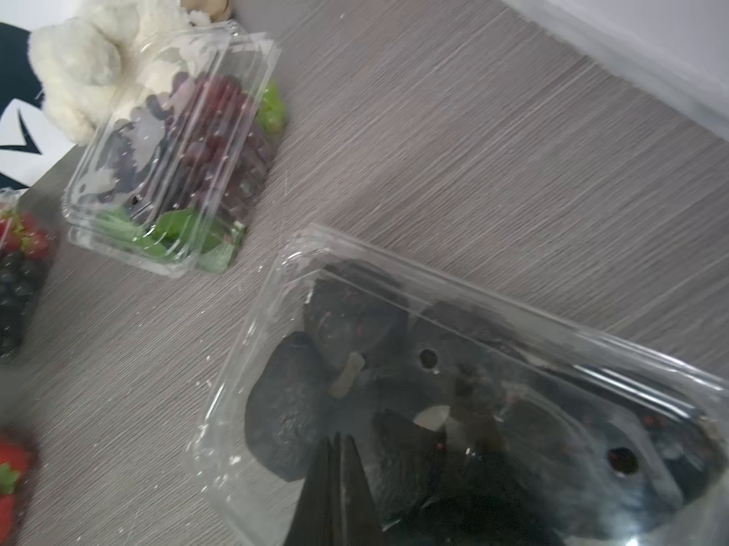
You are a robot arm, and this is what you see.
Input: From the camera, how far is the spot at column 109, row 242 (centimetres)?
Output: 22.8
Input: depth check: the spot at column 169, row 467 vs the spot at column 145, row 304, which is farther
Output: spot at column 145, row 304
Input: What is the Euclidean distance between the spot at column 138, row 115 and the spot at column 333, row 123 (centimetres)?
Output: 16.9
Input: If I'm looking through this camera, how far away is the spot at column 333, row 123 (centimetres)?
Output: 28.8
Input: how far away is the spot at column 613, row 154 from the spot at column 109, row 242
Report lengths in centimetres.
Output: 36.9
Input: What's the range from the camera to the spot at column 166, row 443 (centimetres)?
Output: 24.4
